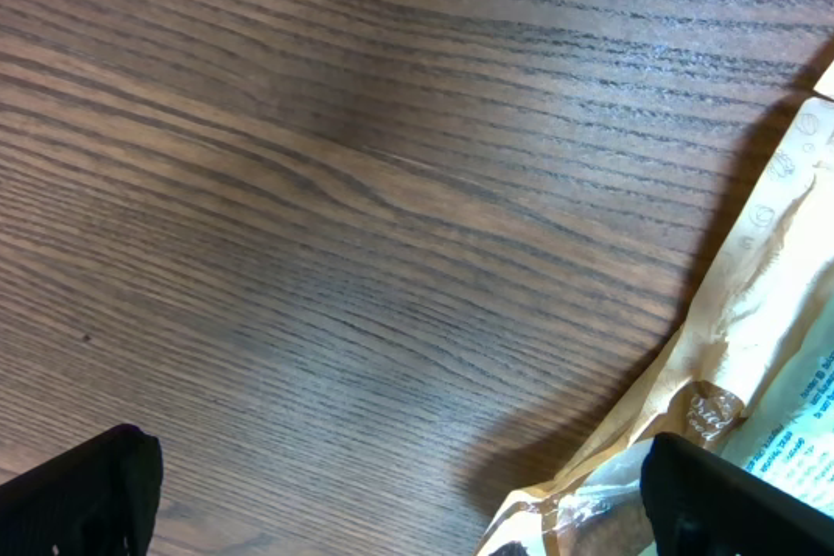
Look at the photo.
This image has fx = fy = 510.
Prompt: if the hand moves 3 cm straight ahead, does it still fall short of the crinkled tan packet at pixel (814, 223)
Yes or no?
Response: Yes.

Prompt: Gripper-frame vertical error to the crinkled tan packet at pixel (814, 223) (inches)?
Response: You'd move 1.0 in up.

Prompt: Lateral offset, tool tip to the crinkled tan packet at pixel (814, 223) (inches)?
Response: About 4.6 in to the right, I think.

